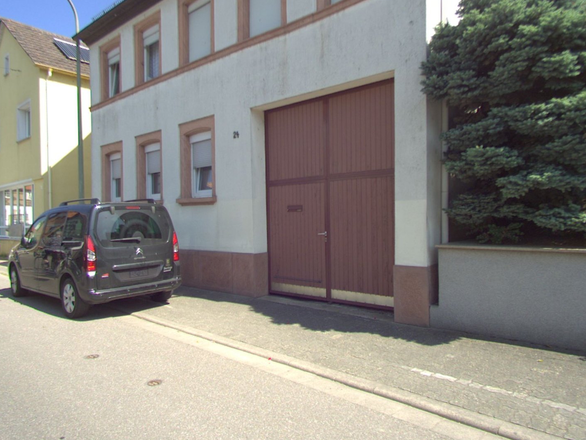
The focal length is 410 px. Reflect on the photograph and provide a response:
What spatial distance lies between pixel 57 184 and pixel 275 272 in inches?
412

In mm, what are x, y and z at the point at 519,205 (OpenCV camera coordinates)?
(2726, -165, 5167)

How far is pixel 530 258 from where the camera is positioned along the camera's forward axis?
189 inches

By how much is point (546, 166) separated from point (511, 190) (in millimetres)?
398

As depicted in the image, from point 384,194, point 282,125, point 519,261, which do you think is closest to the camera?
point 519,261

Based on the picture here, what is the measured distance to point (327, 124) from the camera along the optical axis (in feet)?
22.5

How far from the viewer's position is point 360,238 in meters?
6.51

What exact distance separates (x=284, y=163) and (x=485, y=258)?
372cm

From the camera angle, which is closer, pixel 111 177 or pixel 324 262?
pixel 324 262

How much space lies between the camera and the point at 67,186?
46.9 ft

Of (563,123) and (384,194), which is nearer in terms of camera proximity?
(563,123)

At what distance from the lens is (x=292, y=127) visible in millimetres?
7306

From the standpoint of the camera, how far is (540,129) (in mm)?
4560

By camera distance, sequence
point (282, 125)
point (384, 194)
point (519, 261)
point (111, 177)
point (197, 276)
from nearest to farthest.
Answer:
1. point (519, 261)
2. point (384, 194)
3. point (282, 125)
4. point (197, 276)
5. point (111, 177)

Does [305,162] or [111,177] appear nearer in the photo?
[305,162]

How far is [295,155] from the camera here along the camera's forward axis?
7288 millimetres

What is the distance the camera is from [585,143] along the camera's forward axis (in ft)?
14.2

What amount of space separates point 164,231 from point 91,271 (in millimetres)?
1377

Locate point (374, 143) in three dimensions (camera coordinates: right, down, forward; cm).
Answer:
(123, -113, 635)

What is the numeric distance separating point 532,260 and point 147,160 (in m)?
8.55

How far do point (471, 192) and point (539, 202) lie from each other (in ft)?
2.55

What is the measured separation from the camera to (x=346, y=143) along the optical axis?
6.62 meters

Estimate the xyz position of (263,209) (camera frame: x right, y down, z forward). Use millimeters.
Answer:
(-567, -192, 7688)
